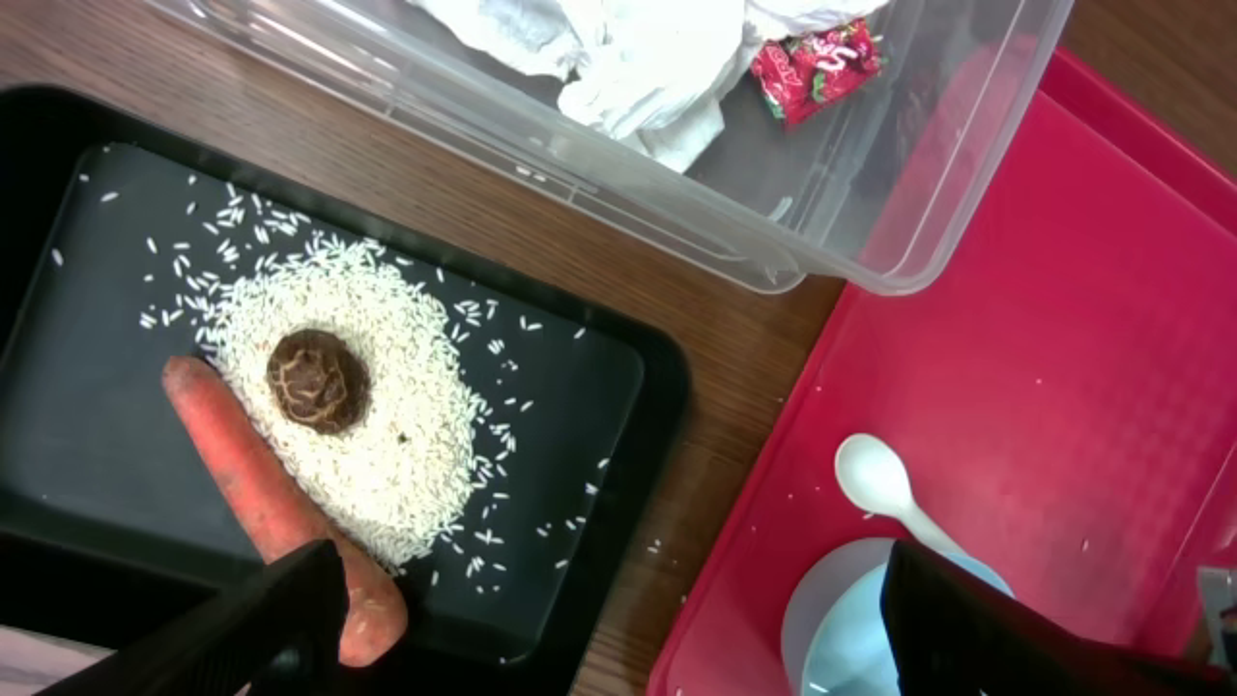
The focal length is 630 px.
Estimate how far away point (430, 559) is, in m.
0.287
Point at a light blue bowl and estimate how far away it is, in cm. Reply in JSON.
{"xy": [847, 666], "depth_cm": 30.2}
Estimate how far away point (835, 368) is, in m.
0.319
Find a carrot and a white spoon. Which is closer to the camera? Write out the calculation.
Carrot: pixel (281, 519), depth ≈ 25.1 cm
White spoon: pixel (870, 470), depth ≈ 32.4 cm
Depths: 25.1 < 32.4
Closer: carrot
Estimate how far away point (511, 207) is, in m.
0.281
